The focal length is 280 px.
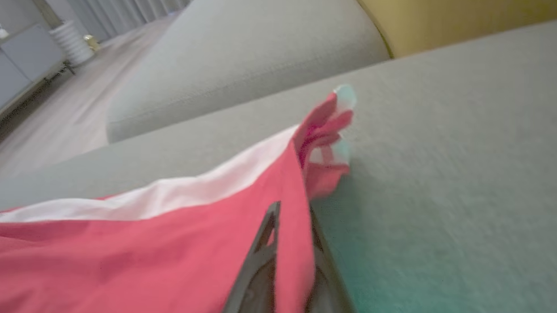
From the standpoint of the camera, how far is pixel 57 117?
75.78 inches

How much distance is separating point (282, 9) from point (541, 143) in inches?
21.36

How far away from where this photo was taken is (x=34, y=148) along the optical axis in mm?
1652

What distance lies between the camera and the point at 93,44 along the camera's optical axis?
3.219m

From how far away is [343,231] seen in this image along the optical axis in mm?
150

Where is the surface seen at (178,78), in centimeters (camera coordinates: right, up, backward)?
(-18.2, 14.0, -53.0)

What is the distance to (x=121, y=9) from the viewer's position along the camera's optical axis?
3387 mm

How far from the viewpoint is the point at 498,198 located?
0.136 metres

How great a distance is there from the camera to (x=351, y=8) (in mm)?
540

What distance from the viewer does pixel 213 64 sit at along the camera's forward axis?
518 mm

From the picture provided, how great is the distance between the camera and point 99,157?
1.128 feet

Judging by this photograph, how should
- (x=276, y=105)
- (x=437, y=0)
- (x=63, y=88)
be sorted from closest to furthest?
(x=276, y=105) < (x=437, y=0) < (x=63, y=88)

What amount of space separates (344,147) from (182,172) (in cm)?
14.0

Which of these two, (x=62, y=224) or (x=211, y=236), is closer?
(x=211, y=236)

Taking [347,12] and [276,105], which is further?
[347,12]

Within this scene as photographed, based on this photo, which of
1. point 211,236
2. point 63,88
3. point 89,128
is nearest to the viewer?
point 211,236

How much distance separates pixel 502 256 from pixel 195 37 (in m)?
0.647

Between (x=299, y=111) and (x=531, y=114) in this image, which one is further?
(x=299, y=111)

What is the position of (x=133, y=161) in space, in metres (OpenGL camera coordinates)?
(-0.153, -0.006, -0.299)

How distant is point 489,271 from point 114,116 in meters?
0.613

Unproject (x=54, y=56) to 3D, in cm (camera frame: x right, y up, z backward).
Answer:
(-199.8, 89.2, -259.3)

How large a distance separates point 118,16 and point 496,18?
4.010 m

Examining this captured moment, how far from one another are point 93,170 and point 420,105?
1.106ft
